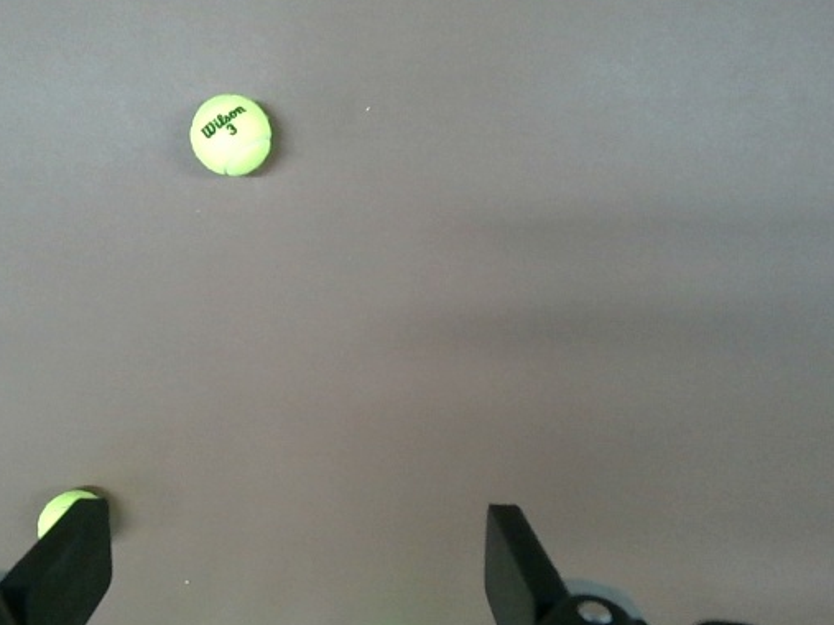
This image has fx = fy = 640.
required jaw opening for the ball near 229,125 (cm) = 7
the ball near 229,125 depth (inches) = 21
